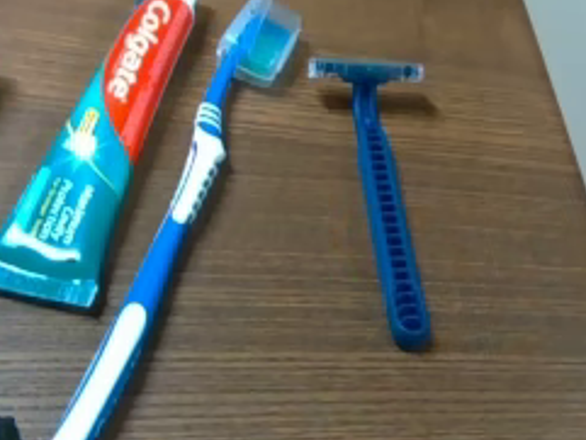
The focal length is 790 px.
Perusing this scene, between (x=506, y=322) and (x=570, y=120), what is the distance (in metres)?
0.097

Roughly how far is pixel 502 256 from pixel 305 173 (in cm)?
7.4

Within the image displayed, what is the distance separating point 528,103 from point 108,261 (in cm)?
17.6

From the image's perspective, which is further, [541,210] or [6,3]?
[6,3]

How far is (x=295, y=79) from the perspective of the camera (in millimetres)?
304

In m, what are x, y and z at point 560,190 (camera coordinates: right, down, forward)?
(0.101, -0.011, 0.288)

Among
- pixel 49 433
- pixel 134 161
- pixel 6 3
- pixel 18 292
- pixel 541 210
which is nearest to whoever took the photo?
pixel 49 433

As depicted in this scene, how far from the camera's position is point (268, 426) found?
0.224 metres

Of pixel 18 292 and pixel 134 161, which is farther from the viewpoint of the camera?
pixel 134 161

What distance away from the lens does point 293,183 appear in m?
0.274

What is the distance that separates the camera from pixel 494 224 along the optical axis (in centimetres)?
27.5

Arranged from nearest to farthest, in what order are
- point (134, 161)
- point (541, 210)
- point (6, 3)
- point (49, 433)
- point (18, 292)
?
point (49, 433), point (18, 292), point (134, 161), point (541, 210), point (6, 3)

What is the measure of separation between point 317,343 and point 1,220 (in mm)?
102

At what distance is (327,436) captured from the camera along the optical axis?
0.224 m

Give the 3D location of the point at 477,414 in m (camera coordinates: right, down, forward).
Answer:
(0.055, 0.058, 0.232)

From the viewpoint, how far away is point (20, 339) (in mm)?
231

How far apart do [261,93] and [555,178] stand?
116 millimetres

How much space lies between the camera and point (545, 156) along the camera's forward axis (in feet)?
0.977

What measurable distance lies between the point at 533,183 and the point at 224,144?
0.376 ft

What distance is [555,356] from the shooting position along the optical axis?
9.72 inches

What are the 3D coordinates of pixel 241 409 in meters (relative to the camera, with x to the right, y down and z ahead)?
(-0.013, 0.052, 0.226)

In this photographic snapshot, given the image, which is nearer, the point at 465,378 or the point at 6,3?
the point at 465,378

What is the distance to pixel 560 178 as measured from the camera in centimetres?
29.2
